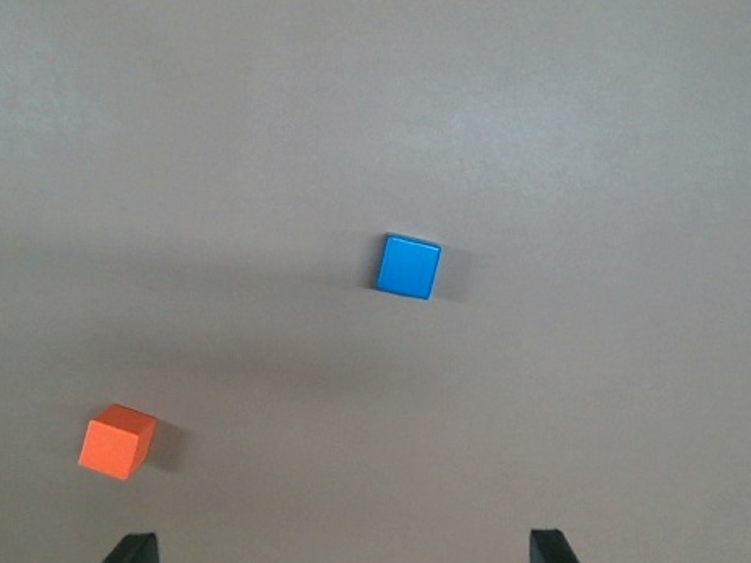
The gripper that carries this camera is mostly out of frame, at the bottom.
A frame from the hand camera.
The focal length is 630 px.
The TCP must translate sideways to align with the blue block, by 35 mm right.
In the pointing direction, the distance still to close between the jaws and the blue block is 414 mm.
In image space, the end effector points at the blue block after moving up.
